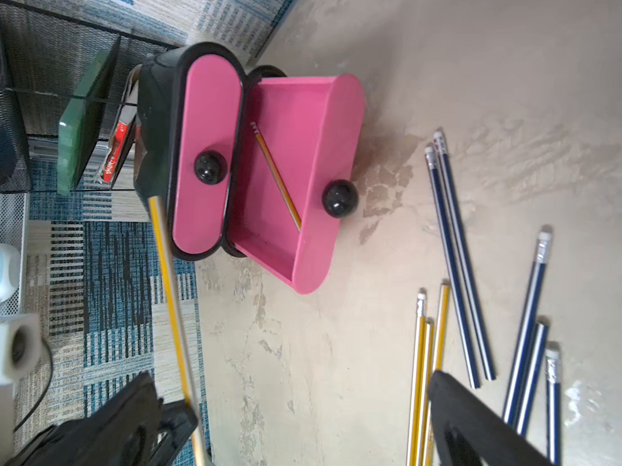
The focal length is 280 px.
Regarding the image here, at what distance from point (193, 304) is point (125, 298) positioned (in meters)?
0.170

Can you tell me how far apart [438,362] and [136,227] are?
77.4 centimetres

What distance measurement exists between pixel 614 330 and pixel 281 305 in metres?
0.354

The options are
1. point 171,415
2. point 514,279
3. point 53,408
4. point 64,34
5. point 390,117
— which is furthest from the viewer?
point 53,408

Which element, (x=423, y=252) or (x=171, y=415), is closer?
(x=171, y=415)

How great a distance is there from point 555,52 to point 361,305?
0.252 m

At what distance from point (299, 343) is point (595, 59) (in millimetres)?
390

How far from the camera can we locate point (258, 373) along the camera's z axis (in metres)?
0.505

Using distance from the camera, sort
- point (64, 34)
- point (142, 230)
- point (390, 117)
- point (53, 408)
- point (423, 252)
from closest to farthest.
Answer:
point (423, 252)
point (390, 117)
point (64, 34)
point (53, 408)
point (142, 230)

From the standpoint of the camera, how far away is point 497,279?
23.0 centimetres

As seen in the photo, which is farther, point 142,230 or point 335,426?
point 142,230

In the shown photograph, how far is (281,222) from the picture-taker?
325mm

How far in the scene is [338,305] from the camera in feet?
1.167

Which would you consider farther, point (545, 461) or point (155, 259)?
point (155, 259)

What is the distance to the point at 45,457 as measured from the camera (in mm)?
58

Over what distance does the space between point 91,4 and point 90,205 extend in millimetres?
461

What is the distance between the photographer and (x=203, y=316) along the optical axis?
708 millimetres

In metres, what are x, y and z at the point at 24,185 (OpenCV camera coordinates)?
(-0.559, -0.086, 0.514)

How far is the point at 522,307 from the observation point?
0.219m

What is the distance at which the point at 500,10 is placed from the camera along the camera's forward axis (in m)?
0.226

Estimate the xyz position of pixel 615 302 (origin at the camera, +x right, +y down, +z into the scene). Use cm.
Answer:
(18.2, 3.9, 18.5)

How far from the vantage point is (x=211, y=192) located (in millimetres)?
287

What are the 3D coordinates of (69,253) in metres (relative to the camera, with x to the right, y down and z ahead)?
(-0.580, 0.046, 0.645)
